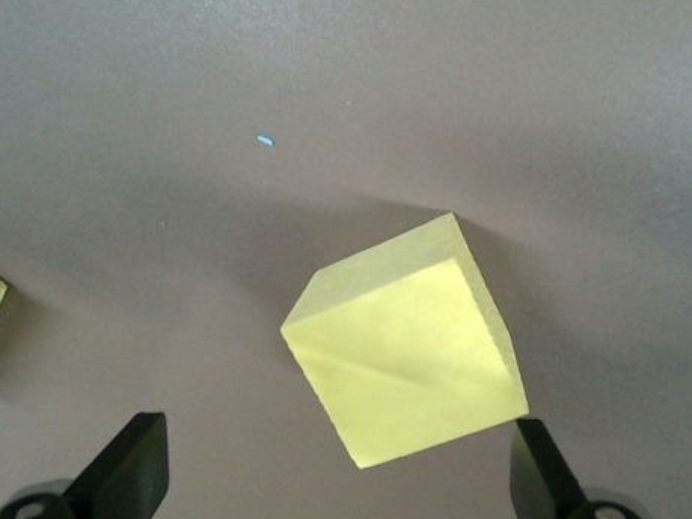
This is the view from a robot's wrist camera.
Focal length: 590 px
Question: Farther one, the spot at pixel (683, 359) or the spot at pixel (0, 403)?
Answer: the spot at pixel (0, 403)

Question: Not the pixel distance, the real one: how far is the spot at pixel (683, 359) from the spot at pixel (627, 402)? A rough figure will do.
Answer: about 0.03 meters

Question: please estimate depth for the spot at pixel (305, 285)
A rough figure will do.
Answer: about 0.26 meters

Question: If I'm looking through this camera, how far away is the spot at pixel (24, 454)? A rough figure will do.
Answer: about 0.31 meters

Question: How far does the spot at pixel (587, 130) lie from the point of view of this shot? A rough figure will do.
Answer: about 0.22 meters

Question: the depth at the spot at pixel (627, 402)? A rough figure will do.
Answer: about 0.25 meters

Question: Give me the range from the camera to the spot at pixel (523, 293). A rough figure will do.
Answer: about 0.24 meters

